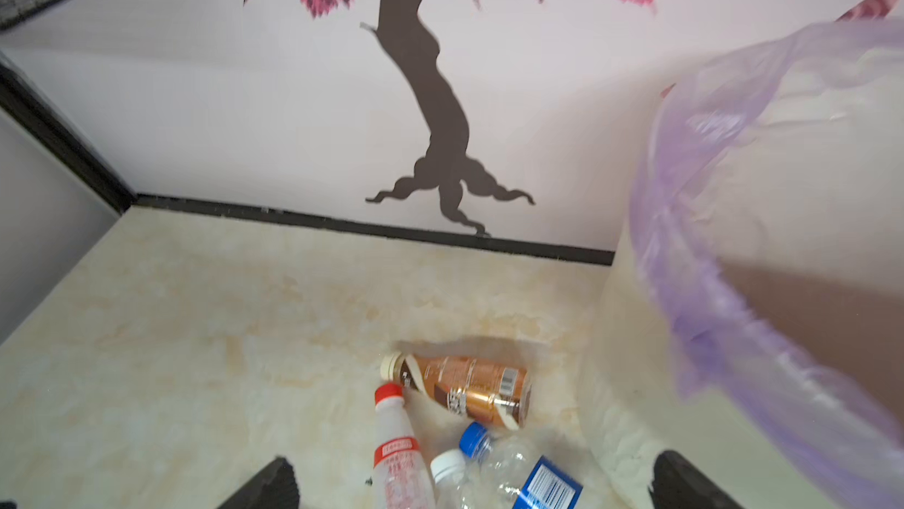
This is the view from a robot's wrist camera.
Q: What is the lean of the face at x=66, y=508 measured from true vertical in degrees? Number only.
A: 90
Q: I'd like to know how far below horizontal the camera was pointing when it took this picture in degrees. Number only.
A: 52
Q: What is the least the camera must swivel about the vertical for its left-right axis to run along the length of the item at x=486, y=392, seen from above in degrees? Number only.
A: 20
